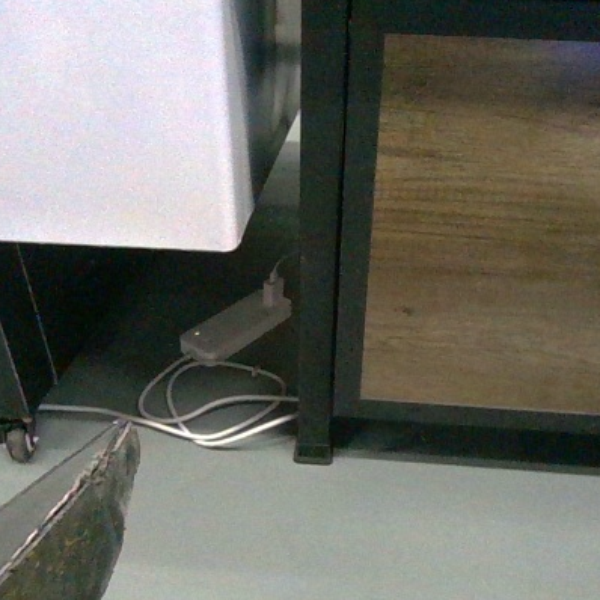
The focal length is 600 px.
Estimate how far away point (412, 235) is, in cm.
61.4
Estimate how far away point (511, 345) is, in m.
0.674
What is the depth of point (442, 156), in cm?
56.8
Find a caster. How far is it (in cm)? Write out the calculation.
Position in the image: (20, 436)
Opposite edges: (21, 422), (21, 462)
Size in the image = 462 - 422 = 40 px
Actual size ≈ 5.2 cm
Depth = focal length × actual size / size in the image = 600 × 5.2 / 40 = 78.0 cm
